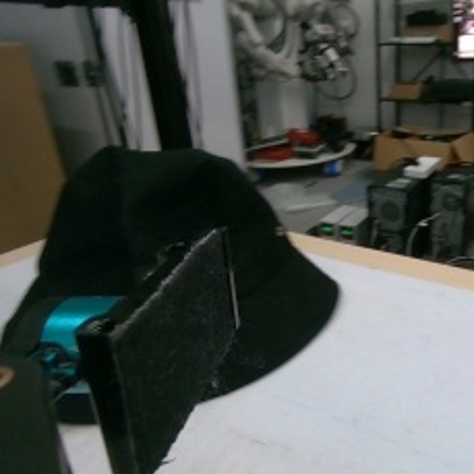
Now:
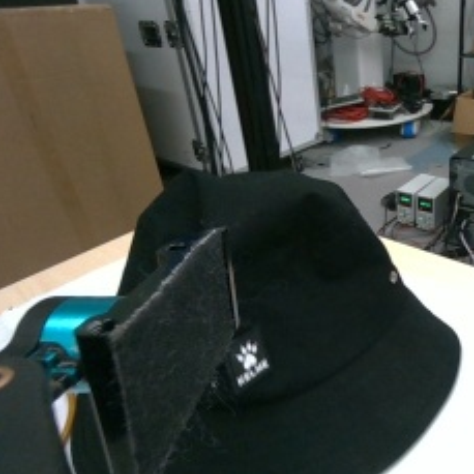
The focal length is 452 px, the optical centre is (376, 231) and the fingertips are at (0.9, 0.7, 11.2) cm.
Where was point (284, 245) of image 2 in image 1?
[188, 201]
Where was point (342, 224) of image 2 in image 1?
[234, 185]
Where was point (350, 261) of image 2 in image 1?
[242, 216]
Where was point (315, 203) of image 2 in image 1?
[212, 167]
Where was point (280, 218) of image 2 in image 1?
[184, 177]
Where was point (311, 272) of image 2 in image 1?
[211, 224]
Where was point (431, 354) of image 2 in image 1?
[311, 292]
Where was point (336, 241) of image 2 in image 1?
[230, 199]
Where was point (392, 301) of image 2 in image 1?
[278, 250]
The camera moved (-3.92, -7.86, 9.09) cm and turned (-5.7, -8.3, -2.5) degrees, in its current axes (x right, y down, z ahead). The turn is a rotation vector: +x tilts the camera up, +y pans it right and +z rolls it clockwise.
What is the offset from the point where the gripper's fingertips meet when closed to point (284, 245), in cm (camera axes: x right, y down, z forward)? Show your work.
In image 1: (188, 201)
Lens distortion: small
Corrected for the turn = (188, 201) rotated by (5.7, 8.3, 2.5) degrees = (262, 151)
Shift in y = 151 - 245 = -94 px
Pixels from centre = 151 - 231 = -80 px
Depth = (focal length * move down - pixels from centre * move ahead) / shift = (452 * (-7.86) - (-80) * 9.09) / (-94) = (-3552.72 - (-727.2)) / (-94) = -2825.52 / (-94) = 30.1 cm
Right of the camera = (x - centre x) * depth / focal length = (284 - 376) * 30.1 / 452 = -6.1 cm
Down from the camera = (y - centre y) * depth / focal length = (245 - 231) * 30.1 / 452 = 0.9 cm
Offset = (right, down, depth) - fingertips = (-6.1, 0.9, 30.1) - (0.9, 0.7, 11.2) = (-7.0, 0.2, 18.9) cm
If I closed now, would that point be between the fingertips? no
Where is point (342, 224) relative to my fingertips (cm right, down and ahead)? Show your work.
In image 1: (234, 185)
Lens distortion: small
Corrected for the turn = (234, 185) rotated by (5.7, 8.3, 2.5) degrees = (305, 137)
Shift in y = 137 - 224 = -87 px
Pixels from centre = 137 - 231 = -94 px
Depth = (focal length * move down - pixels from centre * move ahead) / shift = (452 * (-7.86) - (-94) * 9.09) / (-87) = (-3552.72 - (-854.46)) / (-87) = -2698.26 / (-87) = 31.0 cm
Right of the camera = (x - centre x) * depth / focal length = (342 - 376) * 31.0 / 452 = -2.3 cm
Down from the camera = (y - centre y) * depth / focal length = (224 - 231) * 31.0 / 452 = -0.5 cm
Offset = (right, down, depth) - fingertips = (-2.3, -0.5, 31.0) - (0.9, 0.7, 11.2) = (-3.2, -1.2, 19.8) cm
If I closed now, would that point be between the fingertips? no
